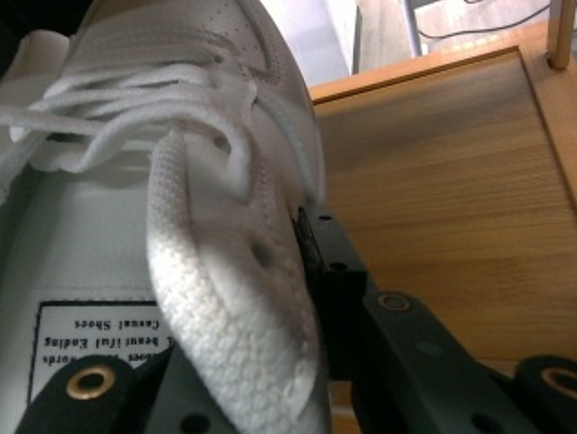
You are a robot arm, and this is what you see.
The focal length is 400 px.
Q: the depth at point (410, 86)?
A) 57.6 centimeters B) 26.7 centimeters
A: B) 26.7 centimeters
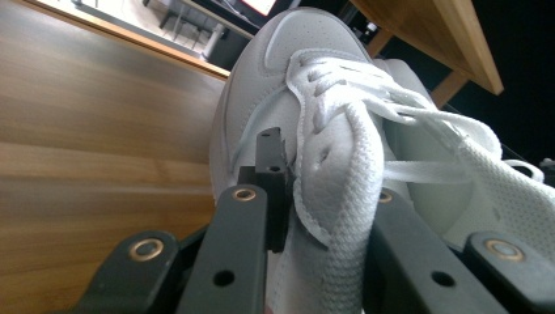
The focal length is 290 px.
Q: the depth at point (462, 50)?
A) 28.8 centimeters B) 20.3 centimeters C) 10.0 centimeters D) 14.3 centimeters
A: A) 28.8 centimeters
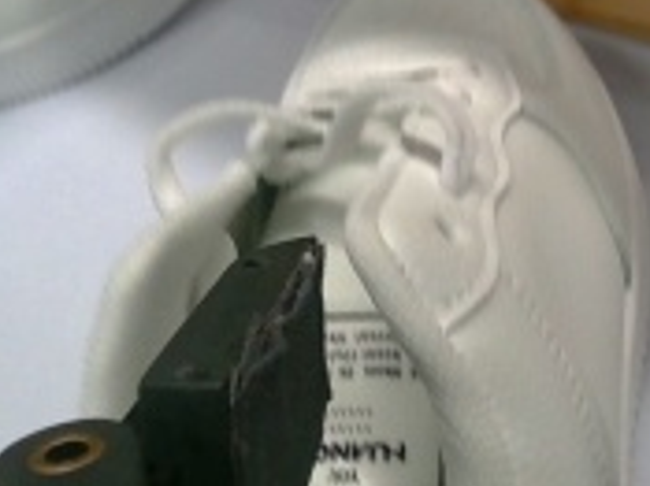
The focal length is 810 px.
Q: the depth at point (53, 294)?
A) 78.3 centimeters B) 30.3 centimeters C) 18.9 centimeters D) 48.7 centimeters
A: B) 30.3 centimeters
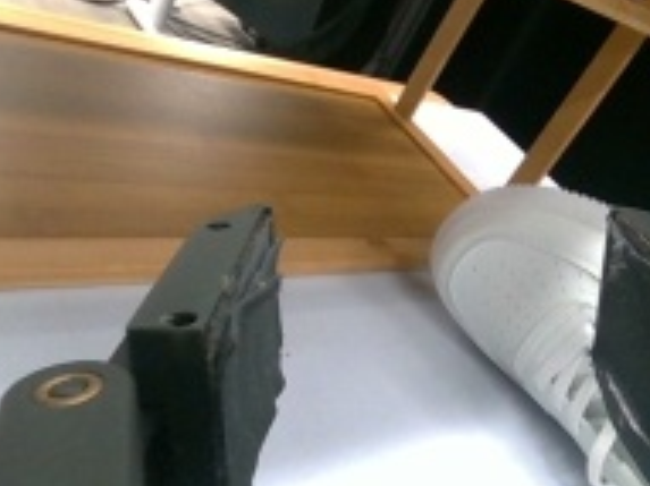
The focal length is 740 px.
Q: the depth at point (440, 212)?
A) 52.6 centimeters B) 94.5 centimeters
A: A) 52.6 centimeters
